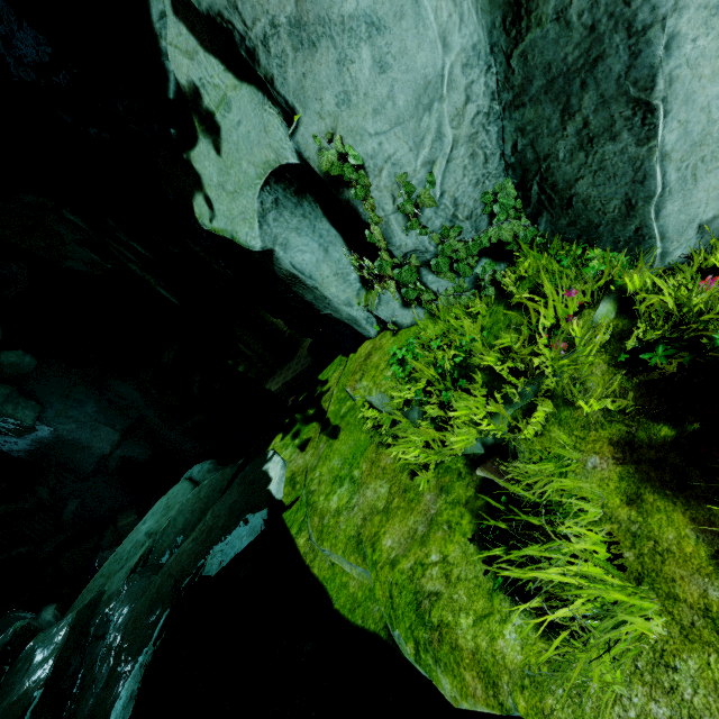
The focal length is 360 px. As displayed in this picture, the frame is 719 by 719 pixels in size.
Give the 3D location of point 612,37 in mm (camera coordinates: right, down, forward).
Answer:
(1445, -1836, 2051)

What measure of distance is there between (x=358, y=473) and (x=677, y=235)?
3.96m

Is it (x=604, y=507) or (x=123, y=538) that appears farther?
(x=123, y=538)

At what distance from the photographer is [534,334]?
2951mm

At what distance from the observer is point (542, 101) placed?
256cm

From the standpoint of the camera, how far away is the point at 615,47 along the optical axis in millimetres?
2074

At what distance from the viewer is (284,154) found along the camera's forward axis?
3551mm

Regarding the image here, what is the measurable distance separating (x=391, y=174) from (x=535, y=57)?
4.03 ft

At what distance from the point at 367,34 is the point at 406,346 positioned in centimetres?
268

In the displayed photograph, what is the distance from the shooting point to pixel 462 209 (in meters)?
3.32

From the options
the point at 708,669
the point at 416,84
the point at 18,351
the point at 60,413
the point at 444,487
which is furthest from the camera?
the point at 60,413

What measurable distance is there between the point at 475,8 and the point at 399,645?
4.66 meters

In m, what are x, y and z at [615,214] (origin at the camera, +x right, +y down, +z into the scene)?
(1.96, -1.11, 2.75)

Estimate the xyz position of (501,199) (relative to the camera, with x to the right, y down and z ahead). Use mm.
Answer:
(1303, -1468, 3297)

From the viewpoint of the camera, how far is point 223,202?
4.28m

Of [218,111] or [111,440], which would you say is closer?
[218,111]

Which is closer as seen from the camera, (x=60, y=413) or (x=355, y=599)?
(x=355, y=599)

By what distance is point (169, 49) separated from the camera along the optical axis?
3.71 m

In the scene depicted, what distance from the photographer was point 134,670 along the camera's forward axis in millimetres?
5547

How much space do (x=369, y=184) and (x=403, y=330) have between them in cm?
185

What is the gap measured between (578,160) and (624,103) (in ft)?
1.47

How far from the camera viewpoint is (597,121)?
7.89 ft

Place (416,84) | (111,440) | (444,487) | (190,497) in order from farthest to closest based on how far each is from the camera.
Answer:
(111,440) → (190,497) → (444,487) → (416,84)
